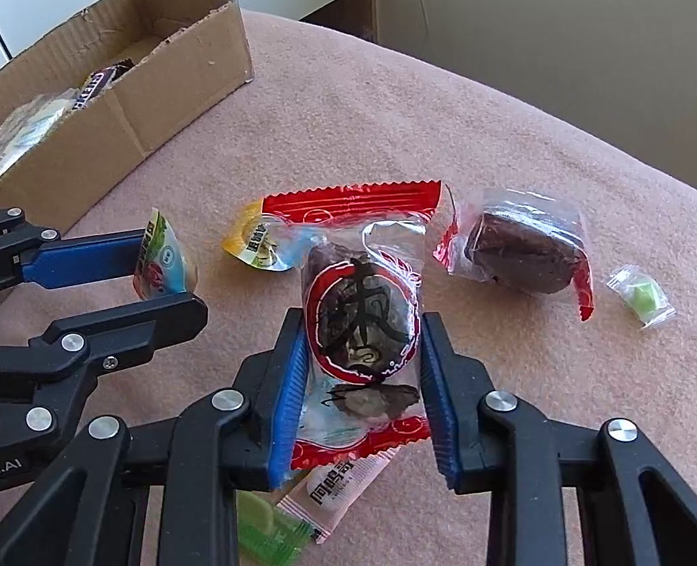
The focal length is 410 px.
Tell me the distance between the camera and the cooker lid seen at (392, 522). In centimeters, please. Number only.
cooker lid not visible
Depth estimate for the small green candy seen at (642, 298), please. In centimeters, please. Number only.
15.1
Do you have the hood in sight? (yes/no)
no
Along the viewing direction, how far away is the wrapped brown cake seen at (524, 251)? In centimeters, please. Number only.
15.0
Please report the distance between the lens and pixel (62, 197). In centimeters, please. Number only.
18.8
